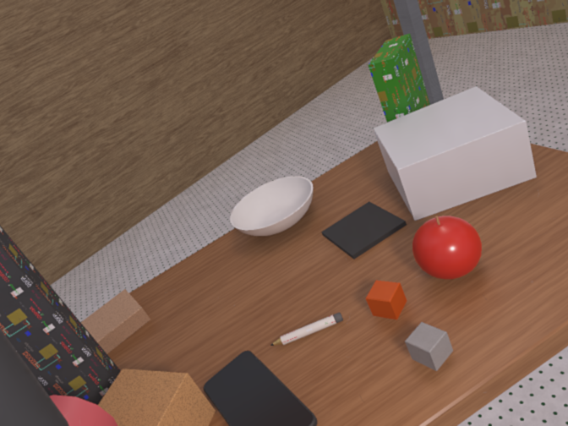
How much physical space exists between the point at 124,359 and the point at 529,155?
23.45 inches

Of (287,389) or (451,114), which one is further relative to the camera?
(451,114)

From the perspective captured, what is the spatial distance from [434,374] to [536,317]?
109 millimetres

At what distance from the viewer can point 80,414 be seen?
39.3 cm

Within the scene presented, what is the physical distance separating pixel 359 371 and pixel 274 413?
0.096m

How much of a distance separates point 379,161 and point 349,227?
0.192m

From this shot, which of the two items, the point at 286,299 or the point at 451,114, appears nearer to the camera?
the point at 286,299

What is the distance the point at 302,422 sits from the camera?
18.27 inches

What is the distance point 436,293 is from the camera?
54.5cm

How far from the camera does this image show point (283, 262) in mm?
708

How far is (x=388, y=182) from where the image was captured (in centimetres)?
77.5

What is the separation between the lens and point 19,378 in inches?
12.88

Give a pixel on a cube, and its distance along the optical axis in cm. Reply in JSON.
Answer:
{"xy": [428, 346], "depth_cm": 45.7}

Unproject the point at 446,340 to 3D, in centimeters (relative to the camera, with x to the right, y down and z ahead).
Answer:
(15.1, 11.9, 46.6)

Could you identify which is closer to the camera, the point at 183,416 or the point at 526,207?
the point at 183,416

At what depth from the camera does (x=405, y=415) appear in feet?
1.444

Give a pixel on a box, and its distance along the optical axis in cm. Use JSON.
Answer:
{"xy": [398, 78], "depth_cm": 73.1}

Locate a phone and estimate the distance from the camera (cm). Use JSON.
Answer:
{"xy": [255, 395], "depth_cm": 51.2}

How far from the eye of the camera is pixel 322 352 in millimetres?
538

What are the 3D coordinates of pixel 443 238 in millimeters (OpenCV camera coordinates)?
(165, 27, 520)

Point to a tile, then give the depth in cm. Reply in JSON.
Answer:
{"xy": [363, 229], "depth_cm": 68.5}
